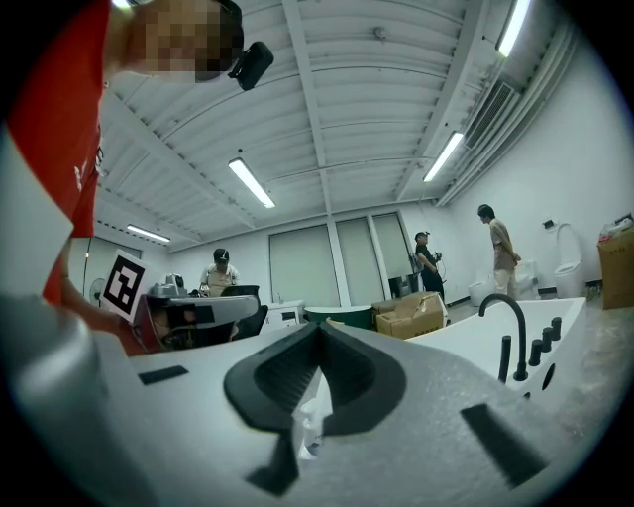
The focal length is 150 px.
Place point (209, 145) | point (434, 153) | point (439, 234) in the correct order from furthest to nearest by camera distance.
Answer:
point (439, 234), point (434, 153), point (209, 145)

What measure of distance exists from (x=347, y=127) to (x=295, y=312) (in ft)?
10.412

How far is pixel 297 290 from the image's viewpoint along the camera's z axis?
137.33 inches

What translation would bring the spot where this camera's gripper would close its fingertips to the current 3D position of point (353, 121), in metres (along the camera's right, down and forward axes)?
(0.470, -1.723, 1.453)

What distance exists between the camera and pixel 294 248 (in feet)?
12.265

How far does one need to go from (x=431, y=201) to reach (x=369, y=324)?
3.515 metres

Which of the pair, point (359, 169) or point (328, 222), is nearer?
point (359, 169)

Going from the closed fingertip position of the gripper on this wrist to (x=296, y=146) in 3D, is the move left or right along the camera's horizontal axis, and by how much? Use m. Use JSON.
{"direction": "left", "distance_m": 0.287}

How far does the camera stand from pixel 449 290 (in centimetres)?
277.1

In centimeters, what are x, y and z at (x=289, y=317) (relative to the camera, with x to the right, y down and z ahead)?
(-54.2, 132.4, 276.0)

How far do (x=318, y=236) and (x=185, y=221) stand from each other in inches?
134.90

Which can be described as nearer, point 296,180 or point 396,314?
point 396,314

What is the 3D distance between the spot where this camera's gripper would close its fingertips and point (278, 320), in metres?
3.085

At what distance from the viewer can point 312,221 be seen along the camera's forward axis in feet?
12.432

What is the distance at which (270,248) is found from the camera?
3.825 metres

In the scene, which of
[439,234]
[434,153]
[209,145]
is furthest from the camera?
[439,234]

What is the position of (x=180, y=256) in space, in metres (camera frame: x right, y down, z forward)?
(-4.672, 0.242, 4.069)

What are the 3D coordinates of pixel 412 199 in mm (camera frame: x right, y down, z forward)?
(2353, -1249, 3237)

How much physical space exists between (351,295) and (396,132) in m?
3.229

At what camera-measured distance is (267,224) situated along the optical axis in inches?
144.10

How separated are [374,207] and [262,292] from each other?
355.8cm

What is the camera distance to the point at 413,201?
3449 millimetres

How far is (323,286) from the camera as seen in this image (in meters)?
3.433

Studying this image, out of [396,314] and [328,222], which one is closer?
[396,314]

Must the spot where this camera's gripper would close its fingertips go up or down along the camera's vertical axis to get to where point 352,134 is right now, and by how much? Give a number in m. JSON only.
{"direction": "up", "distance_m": 1.673}

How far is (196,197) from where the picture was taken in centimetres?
238.6

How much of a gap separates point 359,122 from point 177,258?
6.248 meters
